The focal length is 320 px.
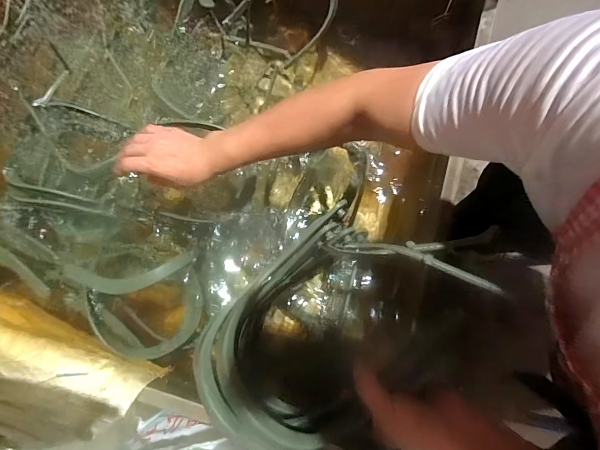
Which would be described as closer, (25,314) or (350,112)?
(350,112)

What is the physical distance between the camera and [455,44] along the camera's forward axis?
2.400 ft

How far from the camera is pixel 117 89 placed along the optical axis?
1.837 feet

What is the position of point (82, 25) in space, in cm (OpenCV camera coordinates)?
(-40.1, -36.6, 58.1)

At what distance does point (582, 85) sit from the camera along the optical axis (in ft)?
0.58

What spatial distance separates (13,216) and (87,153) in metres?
0.16

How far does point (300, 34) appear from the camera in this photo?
68.7 cm

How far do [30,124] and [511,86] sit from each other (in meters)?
0.69

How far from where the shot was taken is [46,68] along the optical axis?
0.56m

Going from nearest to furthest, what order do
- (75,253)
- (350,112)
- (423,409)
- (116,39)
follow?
1. (423,409)
2. (350,112)
3. (75,253)
4. (116,39)

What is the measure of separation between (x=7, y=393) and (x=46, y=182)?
327 mm

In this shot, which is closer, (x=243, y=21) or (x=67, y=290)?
(x=67, y=290)

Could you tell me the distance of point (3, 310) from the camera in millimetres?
455

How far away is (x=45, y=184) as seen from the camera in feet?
1.70

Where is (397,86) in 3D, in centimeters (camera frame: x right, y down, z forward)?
(9.4, -13.5, 32.3)

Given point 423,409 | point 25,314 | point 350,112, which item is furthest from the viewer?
point 25,314

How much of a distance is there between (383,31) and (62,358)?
0.84 m

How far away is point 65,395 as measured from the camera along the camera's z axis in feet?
1.26

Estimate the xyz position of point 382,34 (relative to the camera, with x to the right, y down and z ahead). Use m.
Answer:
(0.177, -0.416, 0.726)

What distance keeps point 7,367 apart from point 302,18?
77.0 centimetres

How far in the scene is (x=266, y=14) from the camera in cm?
66.3

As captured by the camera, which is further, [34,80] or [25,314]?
[34,80]

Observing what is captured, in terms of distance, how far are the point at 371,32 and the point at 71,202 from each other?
0.69 m
